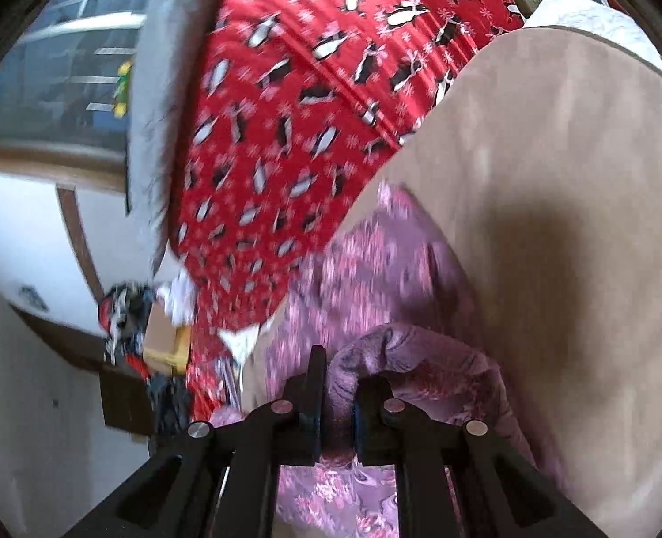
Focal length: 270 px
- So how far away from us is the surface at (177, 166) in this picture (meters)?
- 0.358 m
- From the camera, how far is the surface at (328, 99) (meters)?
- 0.297 m
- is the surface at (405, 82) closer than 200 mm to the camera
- no
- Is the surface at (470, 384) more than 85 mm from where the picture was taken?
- yes
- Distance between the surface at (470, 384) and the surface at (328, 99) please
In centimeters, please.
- 33.7 cm
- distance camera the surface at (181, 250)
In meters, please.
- 0.510 m
